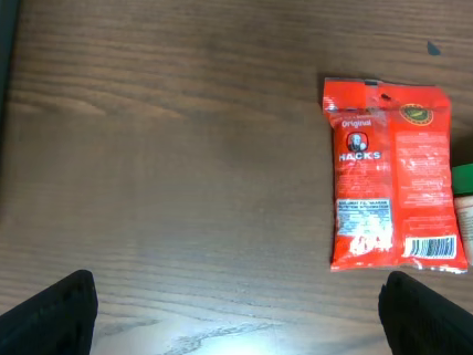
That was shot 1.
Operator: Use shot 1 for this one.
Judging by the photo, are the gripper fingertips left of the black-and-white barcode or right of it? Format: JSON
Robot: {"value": "left"}
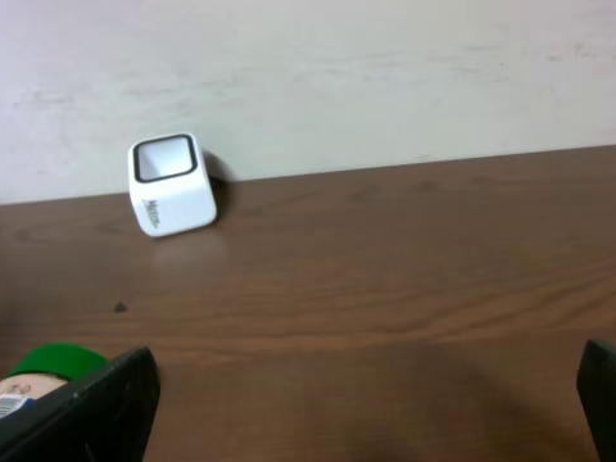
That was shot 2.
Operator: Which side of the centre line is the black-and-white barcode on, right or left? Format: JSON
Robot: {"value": "left"}
